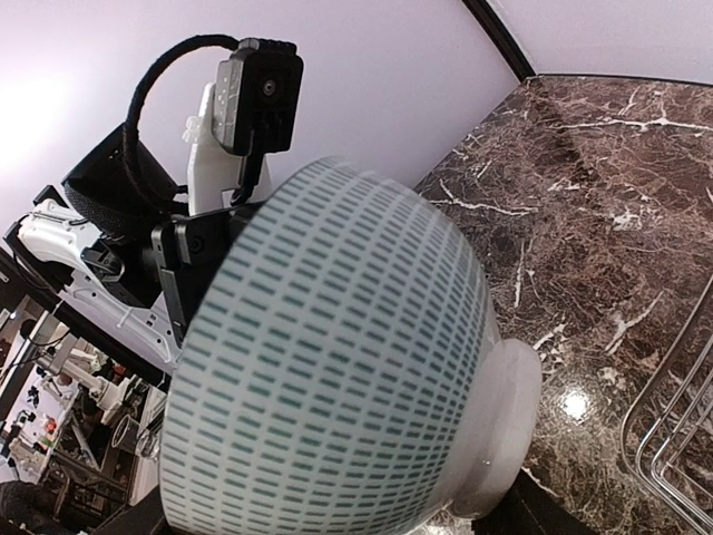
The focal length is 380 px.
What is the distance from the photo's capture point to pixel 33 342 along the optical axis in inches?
26.82

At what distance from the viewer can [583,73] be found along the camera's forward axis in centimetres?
52.4

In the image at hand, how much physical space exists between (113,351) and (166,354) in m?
0.334

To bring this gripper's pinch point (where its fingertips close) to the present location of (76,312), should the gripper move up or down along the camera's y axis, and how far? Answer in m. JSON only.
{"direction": "down", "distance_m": 0.039}

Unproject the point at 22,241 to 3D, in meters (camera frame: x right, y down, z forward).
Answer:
(-0.384, -0.032, 0.340)

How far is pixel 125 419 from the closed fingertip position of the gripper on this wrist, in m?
0.867

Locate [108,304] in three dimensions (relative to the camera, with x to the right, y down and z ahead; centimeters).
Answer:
(-31.1, 4.7, 43.3)

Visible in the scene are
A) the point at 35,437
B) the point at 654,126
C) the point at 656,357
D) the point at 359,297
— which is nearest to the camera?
the point at 359,297

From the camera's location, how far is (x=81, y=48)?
467 millimetres

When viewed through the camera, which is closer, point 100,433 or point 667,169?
point 667,169

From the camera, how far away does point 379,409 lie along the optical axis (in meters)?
0.060

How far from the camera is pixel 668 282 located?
23.4cm

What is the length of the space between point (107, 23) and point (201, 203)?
0.579 metres

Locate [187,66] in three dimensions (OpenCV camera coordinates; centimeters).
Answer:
(-26.5, -33.9, 54.1)

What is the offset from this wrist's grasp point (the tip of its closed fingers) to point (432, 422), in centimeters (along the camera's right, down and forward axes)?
(1.5, -2.4, -2.9)

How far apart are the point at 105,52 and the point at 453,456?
2.366ft

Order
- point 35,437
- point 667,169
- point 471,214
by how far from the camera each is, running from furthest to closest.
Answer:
point 35,437
point 471,214
point 667,169

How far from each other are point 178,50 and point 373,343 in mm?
157

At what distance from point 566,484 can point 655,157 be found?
1.340 feet

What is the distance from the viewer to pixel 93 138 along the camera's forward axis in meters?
0.542

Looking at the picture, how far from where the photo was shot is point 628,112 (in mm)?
371

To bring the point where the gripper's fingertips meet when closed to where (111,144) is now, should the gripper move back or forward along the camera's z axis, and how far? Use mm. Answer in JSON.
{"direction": "forward", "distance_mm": 89}

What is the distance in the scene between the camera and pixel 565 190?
1.275 feet

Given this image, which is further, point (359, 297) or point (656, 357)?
point (656, 357)

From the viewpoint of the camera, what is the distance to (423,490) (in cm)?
6.6

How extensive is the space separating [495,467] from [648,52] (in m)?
0.598
